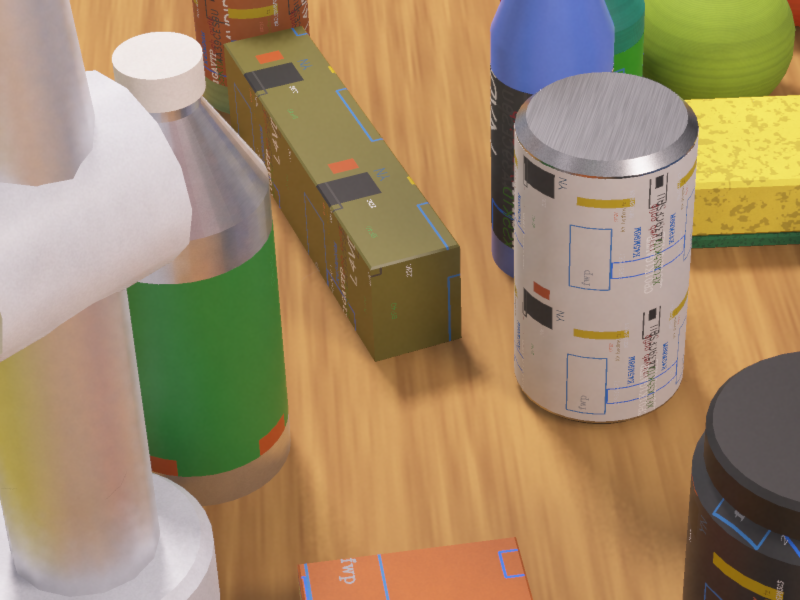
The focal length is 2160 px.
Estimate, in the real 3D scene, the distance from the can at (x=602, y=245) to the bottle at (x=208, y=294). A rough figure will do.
approximately 6 inches
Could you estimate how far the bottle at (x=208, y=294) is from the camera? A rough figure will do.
approximately 29 inches
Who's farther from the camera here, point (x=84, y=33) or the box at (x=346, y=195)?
point (x=84, y=33)
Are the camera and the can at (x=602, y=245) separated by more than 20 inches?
yes
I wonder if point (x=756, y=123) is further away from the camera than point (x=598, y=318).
yes
